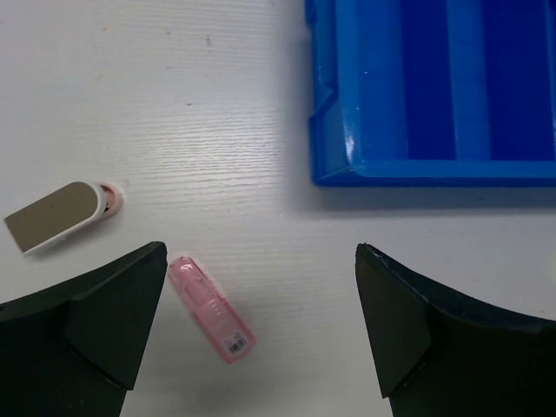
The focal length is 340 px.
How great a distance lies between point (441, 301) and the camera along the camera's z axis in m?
0.083

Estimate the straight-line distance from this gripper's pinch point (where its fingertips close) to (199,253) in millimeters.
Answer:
115

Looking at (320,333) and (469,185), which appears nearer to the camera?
(320,333)

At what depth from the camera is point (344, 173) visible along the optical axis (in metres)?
0.221

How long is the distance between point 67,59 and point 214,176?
0.133 metres

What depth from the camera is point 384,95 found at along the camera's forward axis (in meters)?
0.284

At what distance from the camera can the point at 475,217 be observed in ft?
0.986

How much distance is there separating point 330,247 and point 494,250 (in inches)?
6.15

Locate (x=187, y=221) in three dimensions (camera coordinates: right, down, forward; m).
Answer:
(-0.062, 0.007, 0.253)

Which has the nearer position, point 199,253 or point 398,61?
point 199,253

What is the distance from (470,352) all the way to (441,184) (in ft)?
0.843

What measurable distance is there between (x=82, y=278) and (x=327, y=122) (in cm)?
17.7

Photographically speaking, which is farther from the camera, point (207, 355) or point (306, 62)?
point (306, 62)

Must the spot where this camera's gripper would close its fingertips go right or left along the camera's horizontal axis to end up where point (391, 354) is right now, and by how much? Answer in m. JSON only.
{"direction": "right", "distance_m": 0.042}

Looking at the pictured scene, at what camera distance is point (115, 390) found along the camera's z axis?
104 mm

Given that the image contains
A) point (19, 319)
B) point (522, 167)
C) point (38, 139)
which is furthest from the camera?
point (38, 139)

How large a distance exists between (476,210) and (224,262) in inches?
8.89

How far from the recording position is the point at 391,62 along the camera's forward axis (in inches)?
11.28

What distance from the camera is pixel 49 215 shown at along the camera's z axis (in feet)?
0.667

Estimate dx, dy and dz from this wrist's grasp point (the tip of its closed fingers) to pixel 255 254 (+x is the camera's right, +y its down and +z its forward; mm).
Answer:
(-7, 16, 112)

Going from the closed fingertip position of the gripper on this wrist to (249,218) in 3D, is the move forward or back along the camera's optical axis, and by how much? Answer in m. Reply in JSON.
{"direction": "forward", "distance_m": 0.112}

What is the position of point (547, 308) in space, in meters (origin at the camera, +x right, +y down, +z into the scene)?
(0.255, 0.090, 0.311)

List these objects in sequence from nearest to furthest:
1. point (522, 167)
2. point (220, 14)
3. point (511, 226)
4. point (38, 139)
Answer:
point (522, 167) → point (38, 139) → point (220, 14) → point (511, 226)

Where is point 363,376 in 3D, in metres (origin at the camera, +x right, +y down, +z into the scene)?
(0.075, 0.133, 0.274)

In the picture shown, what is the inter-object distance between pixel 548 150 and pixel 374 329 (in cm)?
23.2

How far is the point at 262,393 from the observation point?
25.8 cm

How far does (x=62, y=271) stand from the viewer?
235 millimetres
